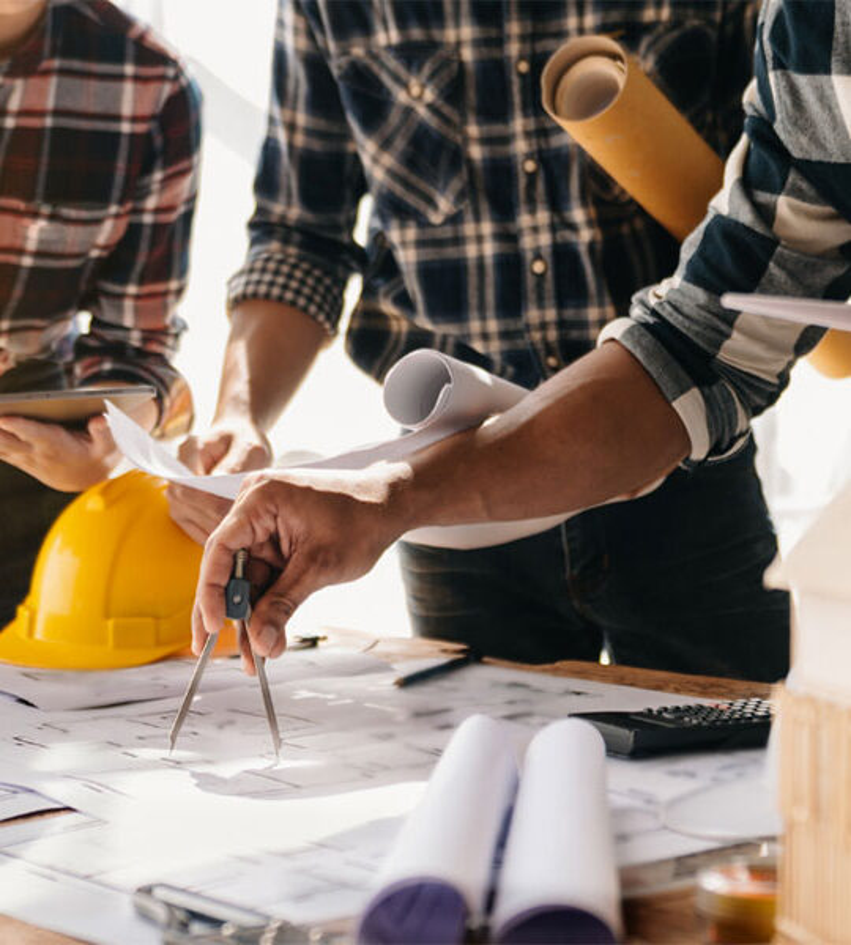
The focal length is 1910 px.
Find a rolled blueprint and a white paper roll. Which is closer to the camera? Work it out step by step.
Rolled blueprint: at (413, 407), depth ~ 159.8 cm
White paper roll: at (451, 830), depth ~ 103.4 cm
Depths: 103.4 < 159.8
Answer: white paper roll
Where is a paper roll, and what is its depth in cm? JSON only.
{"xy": [560, 846], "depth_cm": 102.1}
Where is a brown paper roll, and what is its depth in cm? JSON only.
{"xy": [645, 147], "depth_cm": 165.4}
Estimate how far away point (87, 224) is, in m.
2.31
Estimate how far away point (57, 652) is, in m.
1.72
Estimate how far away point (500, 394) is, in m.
1.58
